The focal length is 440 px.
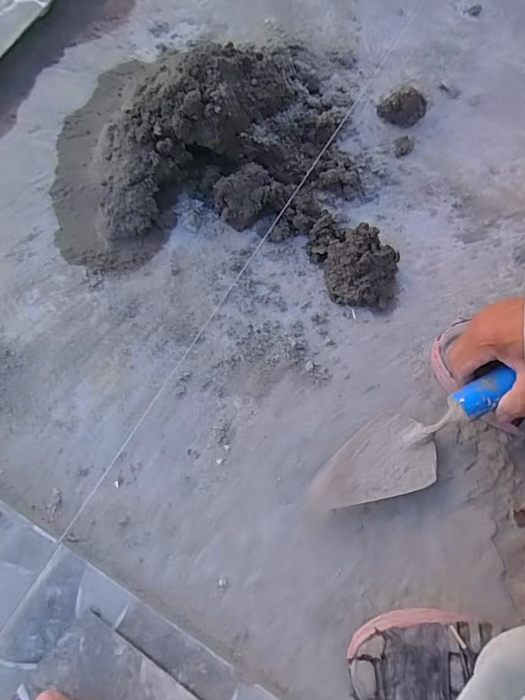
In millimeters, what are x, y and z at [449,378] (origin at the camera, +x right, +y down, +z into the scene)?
(202, 31, 476)

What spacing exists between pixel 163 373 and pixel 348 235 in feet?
0.86

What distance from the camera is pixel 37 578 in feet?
1.44

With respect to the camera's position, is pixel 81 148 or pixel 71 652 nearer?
pixel 71 652

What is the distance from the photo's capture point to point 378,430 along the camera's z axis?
18.56 inches

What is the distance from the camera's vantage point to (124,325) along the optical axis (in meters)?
0.51

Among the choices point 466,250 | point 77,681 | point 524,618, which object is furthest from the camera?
point 466,250

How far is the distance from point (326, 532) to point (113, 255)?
0.39 m

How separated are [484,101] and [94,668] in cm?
77.8

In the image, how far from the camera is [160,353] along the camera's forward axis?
0.50 m

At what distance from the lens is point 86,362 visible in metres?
0.50

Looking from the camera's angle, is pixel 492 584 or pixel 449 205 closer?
pixel 492 584

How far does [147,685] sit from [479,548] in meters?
0.35

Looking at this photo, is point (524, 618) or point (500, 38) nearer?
point (524, 618)

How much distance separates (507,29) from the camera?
597 mm

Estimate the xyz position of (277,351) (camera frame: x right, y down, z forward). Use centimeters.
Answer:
(1.7, 0.2, 50.4)

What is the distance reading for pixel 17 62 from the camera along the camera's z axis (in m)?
0.54

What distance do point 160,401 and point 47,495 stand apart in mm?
153

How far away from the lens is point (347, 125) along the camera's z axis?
1.848ft

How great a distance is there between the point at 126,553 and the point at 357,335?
0.34 meters

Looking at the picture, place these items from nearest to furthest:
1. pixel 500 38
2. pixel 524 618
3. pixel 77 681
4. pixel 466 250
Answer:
pixel 77 681, pixel 524 618, pixel 466 250, pixel 500 38

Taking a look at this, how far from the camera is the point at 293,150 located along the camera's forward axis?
0.54 metres

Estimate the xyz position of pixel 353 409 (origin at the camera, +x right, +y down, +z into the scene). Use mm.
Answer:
(102, 66, 491)
